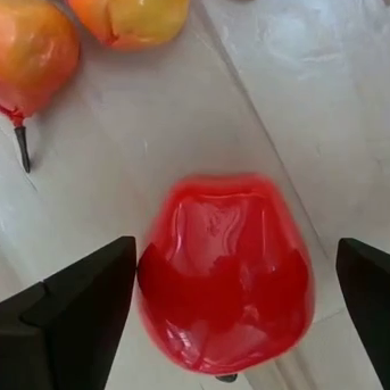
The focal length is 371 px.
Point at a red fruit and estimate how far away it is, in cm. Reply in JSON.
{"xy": [225, 268], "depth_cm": 9.4}
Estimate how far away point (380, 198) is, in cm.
11.3
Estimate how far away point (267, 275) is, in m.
0.093
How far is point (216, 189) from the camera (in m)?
0.097
